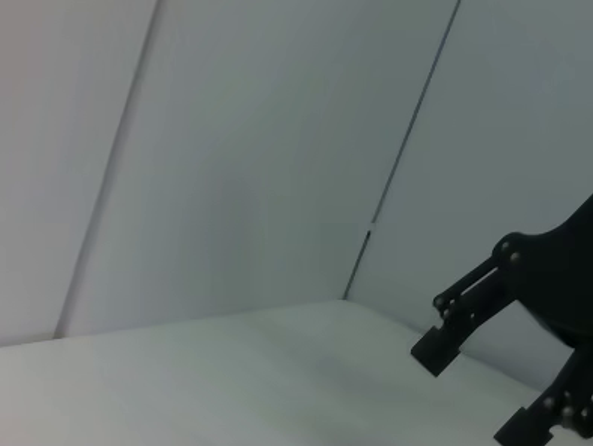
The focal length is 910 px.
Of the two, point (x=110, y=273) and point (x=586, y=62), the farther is point (x=586, y=62).
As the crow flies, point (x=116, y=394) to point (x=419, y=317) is 43.1 centimeters.
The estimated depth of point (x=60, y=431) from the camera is 46.0 centimeters.
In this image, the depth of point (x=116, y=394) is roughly 52.6 centimeters.
